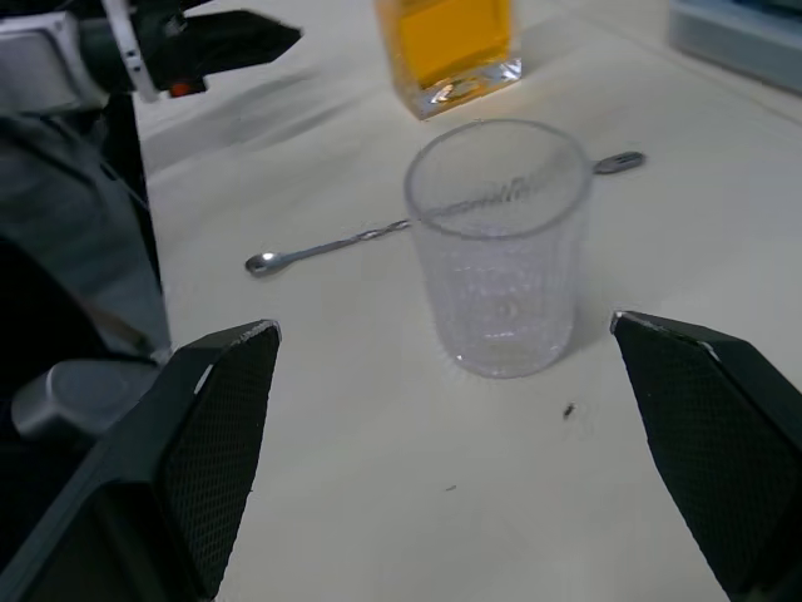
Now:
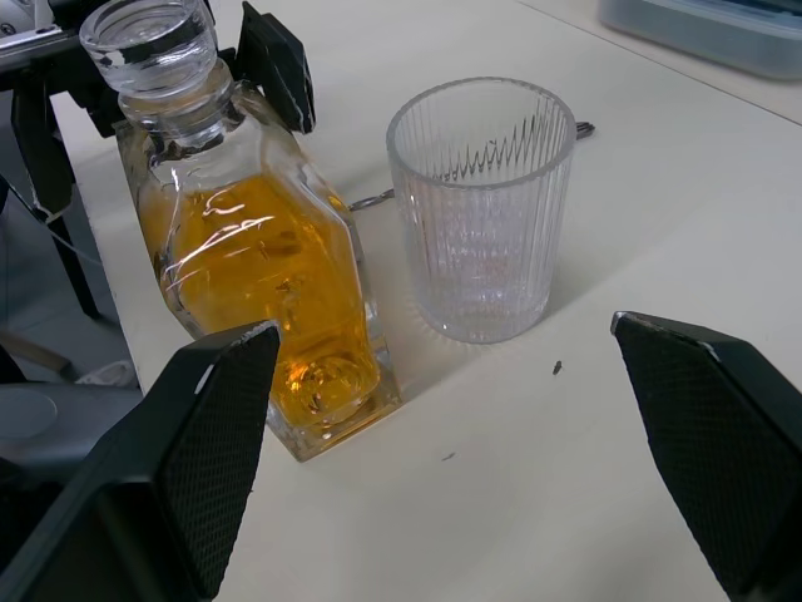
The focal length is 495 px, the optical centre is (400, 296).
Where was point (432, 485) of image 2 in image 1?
[432, 514]
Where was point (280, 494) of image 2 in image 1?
[292, 503]
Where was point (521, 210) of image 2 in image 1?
[532, 260]
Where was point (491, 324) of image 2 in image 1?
[508, 360]
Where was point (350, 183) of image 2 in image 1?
[392, 203]
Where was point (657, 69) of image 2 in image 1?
[723, 94]
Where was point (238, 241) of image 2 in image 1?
moved
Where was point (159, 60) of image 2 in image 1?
moved
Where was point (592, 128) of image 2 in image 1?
[642, 157]
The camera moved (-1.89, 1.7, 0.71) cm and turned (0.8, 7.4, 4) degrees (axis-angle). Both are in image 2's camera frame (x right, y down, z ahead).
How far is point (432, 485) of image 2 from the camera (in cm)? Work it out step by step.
In image 1: (432, 514)
Lens distortion: small
Corrected for the turn = (432, 514) rotated by (-0.8, -7.4, -4) degrees = (383, 521)
Shift in x = 383 - 432 = -49 px
Pixels from centre = 383 - 400 = -17 px
Depth = (focal length * move right - pixels from centre * move ahead) / shift = (495 * (-1.89) - (-17) * 0.71) / (-49) = (-935.55 - (-12.07)) / (-49) = -923.48 / (-49) = 18.8 cm
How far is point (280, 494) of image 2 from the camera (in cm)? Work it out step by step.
In image 1: (292, 503)
Lens distortion: small
Corrected for the turn = (292, 503) rotated by (-0.8, -7.4, -4) degrees = (238, 528)
Shift in x = 238 - 280 = -42 px
Pixels from centre = 238 - 400 = -162 px
Depth = (focal length * move right - pixels from centre * move ahead) / shift = (495 * (-1.89) - (-162) * 0.71) / (-42) = (-935.55 - (-115.02)) / (-42) = -820.53 / (-42) = 19.5 cm
